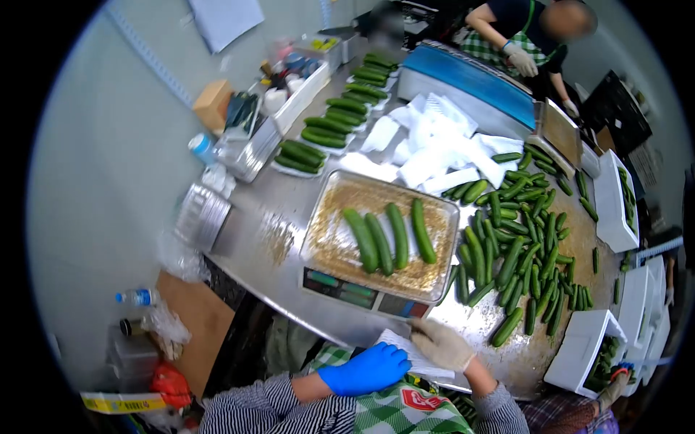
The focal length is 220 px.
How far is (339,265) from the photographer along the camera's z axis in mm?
468

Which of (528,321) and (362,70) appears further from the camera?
(362,70)

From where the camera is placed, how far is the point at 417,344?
34.8 cm

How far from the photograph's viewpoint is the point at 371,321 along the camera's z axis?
1.767 feet

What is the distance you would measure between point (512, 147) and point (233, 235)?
0.95 meters

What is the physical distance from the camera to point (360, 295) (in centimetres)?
50.3

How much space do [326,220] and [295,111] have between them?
43.3 centimetres

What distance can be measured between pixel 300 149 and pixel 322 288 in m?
0.39

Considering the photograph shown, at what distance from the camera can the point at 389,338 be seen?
1.298 ft

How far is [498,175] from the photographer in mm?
608

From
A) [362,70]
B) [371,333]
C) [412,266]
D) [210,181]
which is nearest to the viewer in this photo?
[412,266]

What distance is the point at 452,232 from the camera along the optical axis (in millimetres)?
486

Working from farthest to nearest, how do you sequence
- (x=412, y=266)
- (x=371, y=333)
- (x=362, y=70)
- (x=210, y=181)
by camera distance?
(x=362, y=70) > (x=210, y=181) > (x=371, y=333) > (x=412, y=266)

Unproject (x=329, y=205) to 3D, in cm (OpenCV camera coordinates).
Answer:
(-7.6, -3.2, 51.0)

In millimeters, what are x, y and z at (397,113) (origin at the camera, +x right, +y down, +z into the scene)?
(121, -370, 707)

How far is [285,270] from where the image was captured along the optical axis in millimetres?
570

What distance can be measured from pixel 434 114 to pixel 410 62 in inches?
8.34

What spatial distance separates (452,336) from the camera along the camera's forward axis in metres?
0.34

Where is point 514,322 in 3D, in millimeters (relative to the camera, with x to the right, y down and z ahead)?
(451, 307, 492)

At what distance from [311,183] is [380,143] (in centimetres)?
24.0

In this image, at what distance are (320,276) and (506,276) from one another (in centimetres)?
50.8

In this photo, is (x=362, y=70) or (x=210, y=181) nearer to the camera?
(x=210, y=181)

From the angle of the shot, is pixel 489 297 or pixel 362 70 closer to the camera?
pixel 489 297
